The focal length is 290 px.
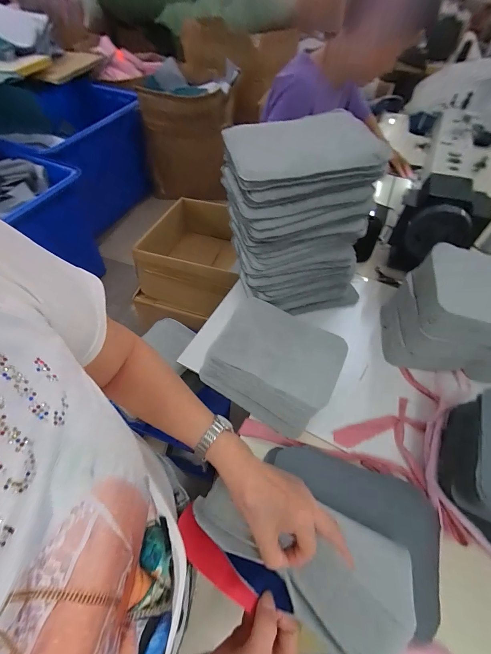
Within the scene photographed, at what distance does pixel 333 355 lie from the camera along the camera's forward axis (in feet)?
1.764

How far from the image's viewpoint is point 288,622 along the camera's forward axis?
0.281m

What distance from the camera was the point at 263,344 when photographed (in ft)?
1.846

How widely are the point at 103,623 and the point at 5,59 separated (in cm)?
247.3

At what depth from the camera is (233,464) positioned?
30.0 centimetres

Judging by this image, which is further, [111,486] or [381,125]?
[381,125]

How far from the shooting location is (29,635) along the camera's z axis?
0.390 feet

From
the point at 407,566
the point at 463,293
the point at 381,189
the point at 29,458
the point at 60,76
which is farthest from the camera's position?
the point at 60,76

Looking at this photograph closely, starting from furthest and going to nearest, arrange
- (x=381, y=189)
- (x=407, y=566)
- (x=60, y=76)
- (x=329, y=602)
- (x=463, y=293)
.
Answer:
(x=60, y=76), (x=381, y=189), (x=463, y=293), (x=407, y=566), (x=329, y=602)

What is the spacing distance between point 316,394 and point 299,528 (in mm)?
243

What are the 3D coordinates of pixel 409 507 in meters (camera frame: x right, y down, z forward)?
(0.253, 0.279, 0.442)

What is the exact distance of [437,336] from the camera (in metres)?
0.495

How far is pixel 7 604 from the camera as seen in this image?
0.371 feet

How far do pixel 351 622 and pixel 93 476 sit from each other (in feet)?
0.945

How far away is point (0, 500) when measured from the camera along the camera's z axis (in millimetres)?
127

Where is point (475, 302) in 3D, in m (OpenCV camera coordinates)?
(0.480, -0.051, 0.598)

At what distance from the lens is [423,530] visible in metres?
0.426

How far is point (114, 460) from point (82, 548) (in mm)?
44

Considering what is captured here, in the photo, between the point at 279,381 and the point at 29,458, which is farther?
the point at 279,381

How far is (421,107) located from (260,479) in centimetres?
161.2

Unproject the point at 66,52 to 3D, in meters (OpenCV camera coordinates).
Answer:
(-1.085, -1.666, 1.738)

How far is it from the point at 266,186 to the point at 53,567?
0.432 m

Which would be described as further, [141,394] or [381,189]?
[381,189]
